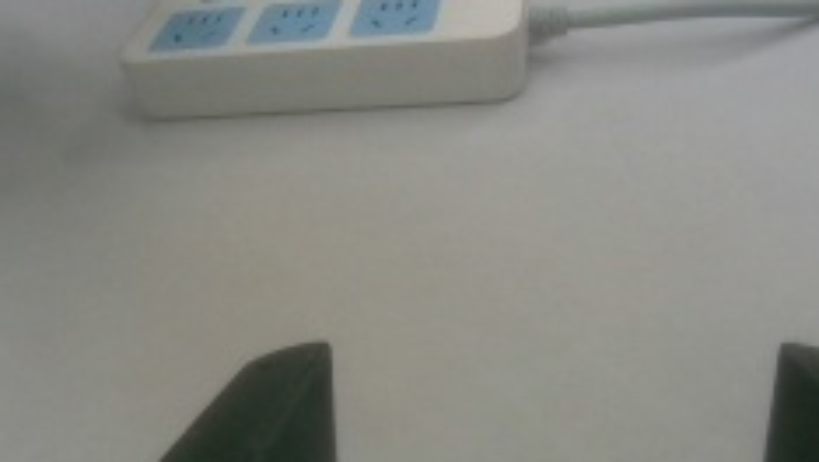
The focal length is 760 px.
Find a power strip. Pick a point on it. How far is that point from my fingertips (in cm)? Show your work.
Where the fingertips would meet: at (545, 386), depth ≈ 11.2 cm
Power strip: at (400, 36), depth ≈ 28.6 cm
Forward = object depth − fingertip depth = 28.6 − 11.2 = 17.4 cm
Right of the fingertips ≈ -4.1 cm
Down from the fingertips ≈ -12.2 cm
Straight-line distance = √(forward² + right² + down²) = √(17.4² + (-4.1)² + (-12.2)²) = 21.6 cm
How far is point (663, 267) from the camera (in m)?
0.236
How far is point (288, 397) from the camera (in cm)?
8.3
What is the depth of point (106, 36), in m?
0.367
